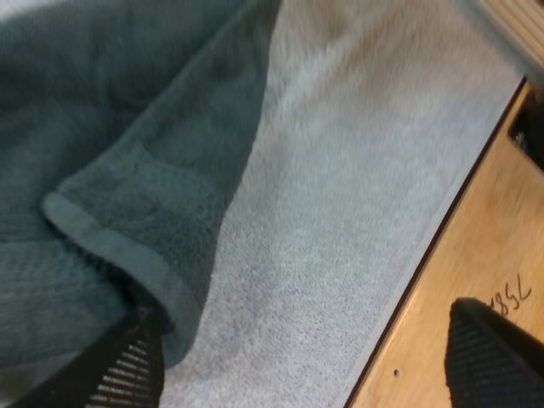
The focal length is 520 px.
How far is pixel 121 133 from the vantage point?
0.282 meters

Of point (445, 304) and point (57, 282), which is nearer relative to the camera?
point (57, 282)

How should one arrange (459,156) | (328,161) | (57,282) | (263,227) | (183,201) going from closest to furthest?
1. (57,282)
2. (183,201)
3. (263,227)
4. (328,161)
5. (459,156)

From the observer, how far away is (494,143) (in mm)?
436

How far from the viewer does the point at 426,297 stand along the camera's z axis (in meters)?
0.346

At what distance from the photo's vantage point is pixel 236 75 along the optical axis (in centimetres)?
32.6

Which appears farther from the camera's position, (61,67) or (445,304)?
(445,304)

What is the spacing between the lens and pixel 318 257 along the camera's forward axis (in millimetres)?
318

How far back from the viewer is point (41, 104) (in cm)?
26.9

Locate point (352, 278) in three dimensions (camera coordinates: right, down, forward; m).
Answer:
(0.044, 0.041, 0.324)

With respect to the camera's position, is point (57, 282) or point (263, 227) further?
point (263, 227)

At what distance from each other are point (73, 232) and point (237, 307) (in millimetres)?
96

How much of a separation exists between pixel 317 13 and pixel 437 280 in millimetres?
216

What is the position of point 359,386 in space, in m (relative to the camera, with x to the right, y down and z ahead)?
(0.044, 0.100, 0.300)

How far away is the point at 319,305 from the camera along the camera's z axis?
306mm

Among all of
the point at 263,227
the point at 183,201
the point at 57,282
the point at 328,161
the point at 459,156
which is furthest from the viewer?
the point at 459,156

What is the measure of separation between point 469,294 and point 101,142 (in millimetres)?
261

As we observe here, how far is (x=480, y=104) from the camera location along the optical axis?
447mm

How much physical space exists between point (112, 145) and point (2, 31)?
81 mm

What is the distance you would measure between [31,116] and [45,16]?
0.062m

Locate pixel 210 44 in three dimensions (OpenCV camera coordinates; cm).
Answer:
(-4.4, -10.3, 31.9)

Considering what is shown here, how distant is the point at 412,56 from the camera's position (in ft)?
1.399

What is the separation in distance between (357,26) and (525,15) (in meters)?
0.202
